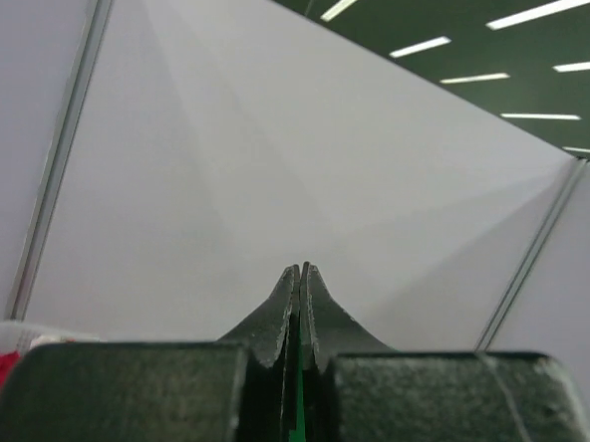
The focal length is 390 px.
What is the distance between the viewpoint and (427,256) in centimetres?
104.3

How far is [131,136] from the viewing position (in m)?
0.832

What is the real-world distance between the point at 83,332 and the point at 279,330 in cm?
100.5

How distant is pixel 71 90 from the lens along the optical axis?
0.778 metres

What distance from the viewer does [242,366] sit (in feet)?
0.120

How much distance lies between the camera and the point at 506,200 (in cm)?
104.7

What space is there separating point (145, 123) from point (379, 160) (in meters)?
0.539

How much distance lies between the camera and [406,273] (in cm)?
104.3

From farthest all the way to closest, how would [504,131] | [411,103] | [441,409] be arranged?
[504,131], [411,103], [441,409]

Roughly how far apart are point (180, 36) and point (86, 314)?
65.6 centimetres

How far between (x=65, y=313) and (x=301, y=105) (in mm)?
722

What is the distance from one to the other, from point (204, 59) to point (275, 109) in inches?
7.02

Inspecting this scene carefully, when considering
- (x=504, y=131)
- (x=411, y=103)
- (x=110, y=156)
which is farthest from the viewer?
(x=504, y=131)

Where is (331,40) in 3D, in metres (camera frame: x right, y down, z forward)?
(0.081, -0.399, 0.859)

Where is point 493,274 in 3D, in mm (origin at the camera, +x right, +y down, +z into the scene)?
(570, 153, 1099)

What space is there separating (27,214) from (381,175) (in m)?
0.781

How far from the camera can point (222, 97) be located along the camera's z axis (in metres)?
0.845

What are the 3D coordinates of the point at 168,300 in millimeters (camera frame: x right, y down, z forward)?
(-302, 191, 942)

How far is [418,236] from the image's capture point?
1.023 meters

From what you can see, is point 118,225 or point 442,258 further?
point 442,258

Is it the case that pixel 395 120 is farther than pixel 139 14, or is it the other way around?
pixel 395 120

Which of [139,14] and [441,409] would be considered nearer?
[441,409]

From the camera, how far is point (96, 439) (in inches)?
1.17
